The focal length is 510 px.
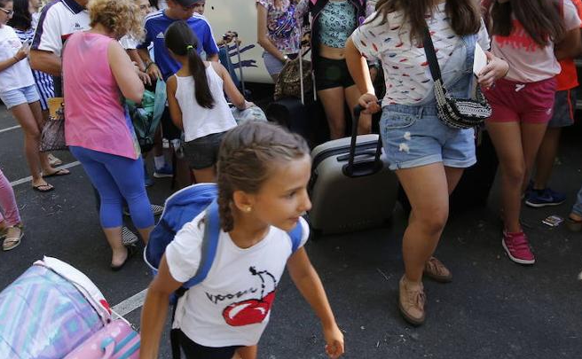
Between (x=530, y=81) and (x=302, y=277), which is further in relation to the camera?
(x=530, y=81)

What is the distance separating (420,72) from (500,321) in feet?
4.40

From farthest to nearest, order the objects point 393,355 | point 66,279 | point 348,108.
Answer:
point 348,108
point 393,355
point 66,279

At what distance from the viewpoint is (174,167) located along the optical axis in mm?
4253

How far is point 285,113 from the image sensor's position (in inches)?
160

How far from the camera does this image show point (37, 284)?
2.05 meters

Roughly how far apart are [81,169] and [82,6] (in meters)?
2.27

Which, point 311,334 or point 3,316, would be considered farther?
point 311,334

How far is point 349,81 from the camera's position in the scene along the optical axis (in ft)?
12.6

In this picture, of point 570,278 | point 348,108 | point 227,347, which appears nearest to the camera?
point 227,347

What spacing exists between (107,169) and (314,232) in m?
1.41

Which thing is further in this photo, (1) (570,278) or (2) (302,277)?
(1) (570,278)

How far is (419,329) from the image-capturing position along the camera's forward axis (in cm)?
274

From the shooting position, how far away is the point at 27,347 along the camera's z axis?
6.19ft

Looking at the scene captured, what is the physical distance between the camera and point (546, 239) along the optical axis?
3.42m

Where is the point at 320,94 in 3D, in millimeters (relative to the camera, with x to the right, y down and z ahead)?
(214, -658, 3862)

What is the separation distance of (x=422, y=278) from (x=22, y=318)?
7.02 ft

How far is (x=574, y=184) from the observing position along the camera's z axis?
4.08m

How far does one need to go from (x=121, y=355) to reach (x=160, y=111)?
202 centimetres

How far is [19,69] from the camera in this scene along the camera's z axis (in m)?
4.49

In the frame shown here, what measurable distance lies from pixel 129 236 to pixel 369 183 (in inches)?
68.9

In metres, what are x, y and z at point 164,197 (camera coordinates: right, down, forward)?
(-1.14, 0.15, 4.49)

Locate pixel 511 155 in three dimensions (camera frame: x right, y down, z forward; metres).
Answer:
(1.25, -0.15, 3.02)
